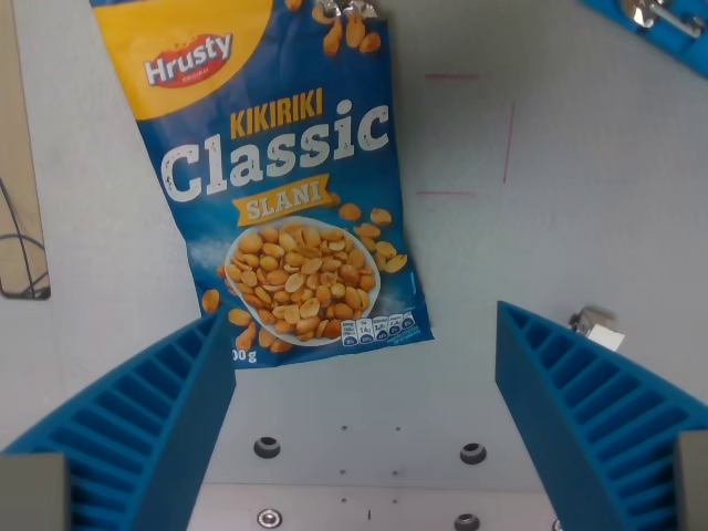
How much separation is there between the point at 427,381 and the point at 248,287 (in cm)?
10.8

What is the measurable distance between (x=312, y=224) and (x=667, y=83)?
0.163 metres

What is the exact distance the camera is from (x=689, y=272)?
0.327 m

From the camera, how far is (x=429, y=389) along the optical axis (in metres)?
0.353

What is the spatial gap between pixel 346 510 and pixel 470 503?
0.071 m

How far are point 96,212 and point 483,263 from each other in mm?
183

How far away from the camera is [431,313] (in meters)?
0.334

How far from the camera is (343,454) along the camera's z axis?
1.214 ft

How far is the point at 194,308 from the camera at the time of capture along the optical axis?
13.04 inches

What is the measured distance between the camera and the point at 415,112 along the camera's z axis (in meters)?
0.291

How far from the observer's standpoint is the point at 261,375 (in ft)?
1.139

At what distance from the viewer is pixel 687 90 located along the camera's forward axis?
289mm

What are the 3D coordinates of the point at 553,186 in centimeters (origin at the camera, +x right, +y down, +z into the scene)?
(8.9, -3.9, 30.7)

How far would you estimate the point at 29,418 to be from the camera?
1.170ft

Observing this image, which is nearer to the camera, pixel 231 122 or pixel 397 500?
pixel 231 122

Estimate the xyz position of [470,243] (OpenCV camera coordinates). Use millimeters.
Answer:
(54, -14, 319)

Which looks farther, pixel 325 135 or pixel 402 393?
pixel 402 393

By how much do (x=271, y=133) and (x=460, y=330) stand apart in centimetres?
13.7

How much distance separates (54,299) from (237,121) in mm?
132

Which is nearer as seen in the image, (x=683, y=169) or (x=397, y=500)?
(x=683, y=169)

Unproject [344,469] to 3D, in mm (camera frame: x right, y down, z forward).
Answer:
(-7, 110, 375)
